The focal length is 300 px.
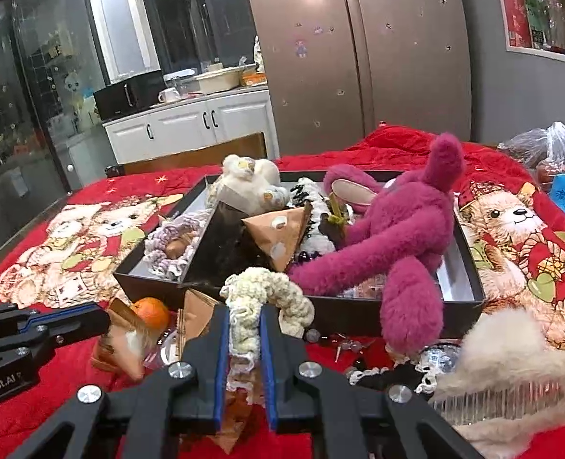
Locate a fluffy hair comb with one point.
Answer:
(512, 375)

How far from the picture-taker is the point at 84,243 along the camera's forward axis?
1.239ft

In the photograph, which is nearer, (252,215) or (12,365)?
(12,365)

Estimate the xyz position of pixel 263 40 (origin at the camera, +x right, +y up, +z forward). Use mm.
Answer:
(-53, 785, 1046)

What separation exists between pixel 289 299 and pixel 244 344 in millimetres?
43

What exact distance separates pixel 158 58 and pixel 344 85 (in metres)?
1.664

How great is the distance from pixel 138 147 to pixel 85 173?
1.602ft

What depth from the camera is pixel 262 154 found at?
2.106 ft

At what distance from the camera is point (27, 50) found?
43.16 inches

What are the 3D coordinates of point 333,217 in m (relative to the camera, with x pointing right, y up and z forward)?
(0.043, 0.010, 0.242)

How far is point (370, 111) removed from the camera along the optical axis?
1148 mm

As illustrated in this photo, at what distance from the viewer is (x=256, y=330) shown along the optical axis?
0.386 feet

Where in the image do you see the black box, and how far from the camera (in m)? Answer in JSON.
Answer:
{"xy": [348, 315], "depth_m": 0.193}

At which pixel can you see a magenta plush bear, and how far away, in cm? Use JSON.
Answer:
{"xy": [402, 245], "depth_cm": 18.4}

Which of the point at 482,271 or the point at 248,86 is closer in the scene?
the point at 482,271

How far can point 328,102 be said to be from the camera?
1.160 metres

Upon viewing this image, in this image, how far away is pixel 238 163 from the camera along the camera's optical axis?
0.902 feet

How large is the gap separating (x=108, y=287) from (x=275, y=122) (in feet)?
3.703

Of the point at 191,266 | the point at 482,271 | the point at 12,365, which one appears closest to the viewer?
the point at 12,365

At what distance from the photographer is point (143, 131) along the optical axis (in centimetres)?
180.3

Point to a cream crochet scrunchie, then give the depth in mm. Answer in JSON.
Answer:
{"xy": [266, 293], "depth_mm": 138}
